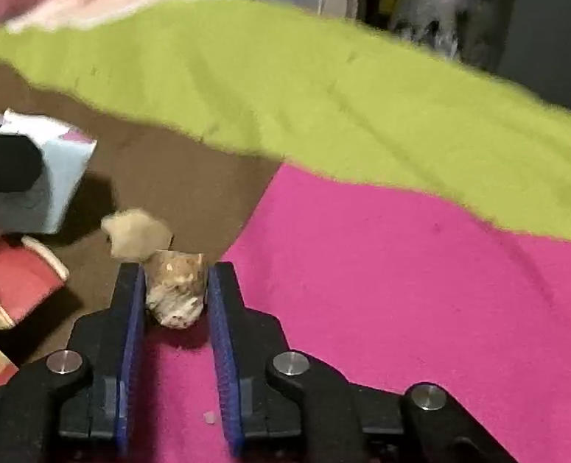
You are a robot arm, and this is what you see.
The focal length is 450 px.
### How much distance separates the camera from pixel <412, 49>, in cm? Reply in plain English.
From where the picture was taken, pixel <412, 49> is about 27.6 centimeters away.

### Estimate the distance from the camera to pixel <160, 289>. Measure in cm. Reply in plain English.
Pixel <160, 289> sits 11.2 centimeters from the camera.

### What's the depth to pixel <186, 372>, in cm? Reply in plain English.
The distance from the camera to pixel <186, 372> comes out to 12.1 centimeters.

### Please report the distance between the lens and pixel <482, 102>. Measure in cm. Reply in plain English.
In camera coordinates, pixel <482, 102> has a depth of 22.4 centimeters.

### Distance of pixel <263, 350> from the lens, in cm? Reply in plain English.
From the look of it, pixel <263, 350> is 8.8 centimeters from the camera.

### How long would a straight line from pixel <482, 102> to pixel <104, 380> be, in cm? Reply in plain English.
Straight-line distance, pixel <482, 102> to pixel <104, 380>: 22.5 centimeters.

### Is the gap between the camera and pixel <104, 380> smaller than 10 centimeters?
yep

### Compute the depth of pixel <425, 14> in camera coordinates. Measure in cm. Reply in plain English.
Pixel <425, 14> lies at roughly 133.9 centimeters from the camera.

